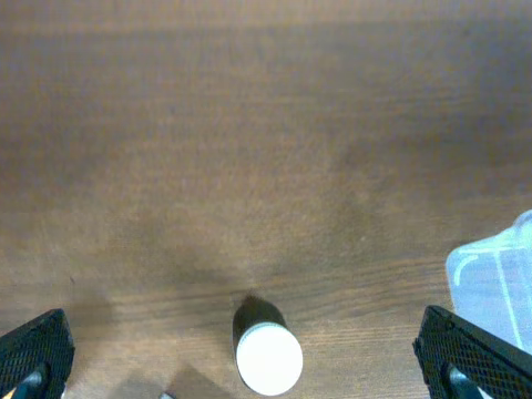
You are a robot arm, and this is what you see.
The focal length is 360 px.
Operator: Turning the picture 90 degrees clockwise into portrait, which half would hold the container at (524, 275), the bottom or top?
Robot: bottom
Operator: Suppose the right side of the image were blacked out. Would the part of the container at (524, 275) be hidden?
Robot: yes
